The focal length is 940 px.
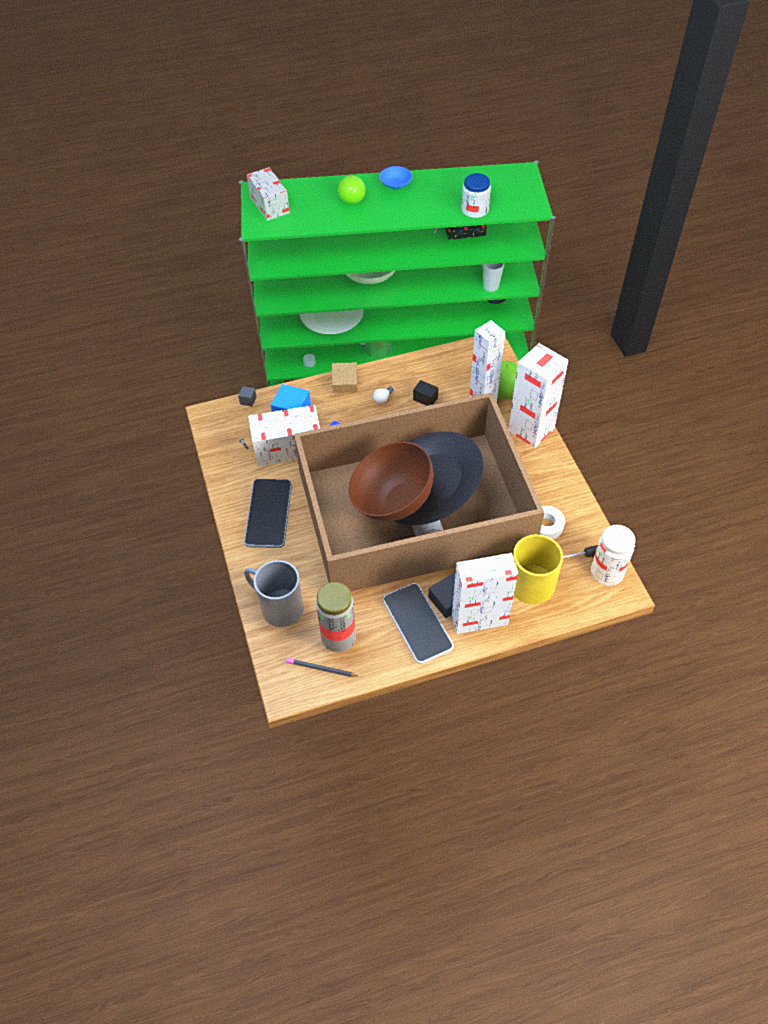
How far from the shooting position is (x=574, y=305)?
3436 millimetres

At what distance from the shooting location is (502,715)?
8.304 feet

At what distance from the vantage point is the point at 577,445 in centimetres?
306.0

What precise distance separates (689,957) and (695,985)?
5.9cm

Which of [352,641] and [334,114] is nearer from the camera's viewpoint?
[352,641]

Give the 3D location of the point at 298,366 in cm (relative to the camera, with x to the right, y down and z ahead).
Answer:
(-27.9, -47.5, 307.8)

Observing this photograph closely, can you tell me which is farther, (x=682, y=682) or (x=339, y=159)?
(x=339, y=159)

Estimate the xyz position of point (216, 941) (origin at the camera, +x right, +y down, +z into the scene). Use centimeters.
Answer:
(-39.4, 101.1, 221.9)

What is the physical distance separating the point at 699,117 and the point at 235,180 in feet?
6.614

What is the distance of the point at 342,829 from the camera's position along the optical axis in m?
2.364

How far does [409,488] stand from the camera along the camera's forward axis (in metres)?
1.786

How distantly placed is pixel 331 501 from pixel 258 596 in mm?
294

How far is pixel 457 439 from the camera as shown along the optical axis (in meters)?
1.816

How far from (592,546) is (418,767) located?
37.64 inches

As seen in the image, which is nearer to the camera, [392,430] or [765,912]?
[392,430]

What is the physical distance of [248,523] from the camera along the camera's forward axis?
182.8 centimetres

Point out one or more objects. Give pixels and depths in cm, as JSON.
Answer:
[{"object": "phone", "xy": [268, 513], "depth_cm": 184.1}]

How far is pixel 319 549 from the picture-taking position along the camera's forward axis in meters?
1.801
